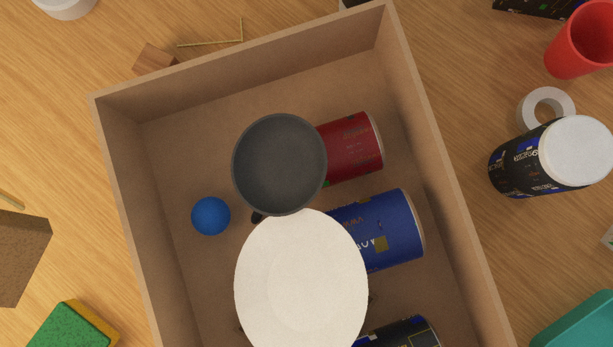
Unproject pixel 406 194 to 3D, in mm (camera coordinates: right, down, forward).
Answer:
(99, 20, 500)

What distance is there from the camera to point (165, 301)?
48.6 centimetres

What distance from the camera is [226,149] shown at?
1.912 feet

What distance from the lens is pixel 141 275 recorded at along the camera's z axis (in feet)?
1.488

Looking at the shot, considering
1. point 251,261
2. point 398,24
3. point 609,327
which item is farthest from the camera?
point 609,327

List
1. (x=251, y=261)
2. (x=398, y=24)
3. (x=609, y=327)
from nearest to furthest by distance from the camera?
(x=398, y=24) < (x=251, y=261) < (x=609, y=327)

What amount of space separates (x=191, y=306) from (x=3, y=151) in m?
0.288

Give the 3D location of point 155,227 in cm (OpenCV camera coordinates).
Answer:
(-15.7, 5.6, 52.9)

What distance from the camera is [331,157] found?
0.512 meters

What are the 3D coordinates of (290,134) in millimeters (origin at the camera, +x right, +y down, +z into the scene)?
(-16, -39, 499)

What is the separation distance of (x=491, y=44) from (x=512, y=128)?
101 mm

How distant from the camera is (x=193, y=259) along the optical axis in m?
0.570

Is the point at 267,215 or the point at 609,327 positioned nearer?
the point at 267,215

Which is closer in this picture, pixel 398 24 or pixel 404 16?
pixel 398 24

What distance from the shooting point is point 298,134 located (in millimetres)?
494

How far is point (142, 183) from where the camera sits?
53.0cm

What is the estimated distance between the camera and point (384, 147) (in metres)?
0.576

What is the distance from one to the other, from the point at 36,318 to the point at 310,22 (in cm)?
44.4

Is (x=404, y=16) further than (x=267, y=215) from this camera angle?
Yes

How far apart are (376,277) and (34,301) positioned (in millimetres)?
387

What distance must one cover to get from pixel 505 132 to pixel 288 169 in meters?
0.260

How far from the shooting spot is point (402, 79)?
1.657 ft

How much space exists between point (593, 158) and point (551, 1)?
217 millimetres
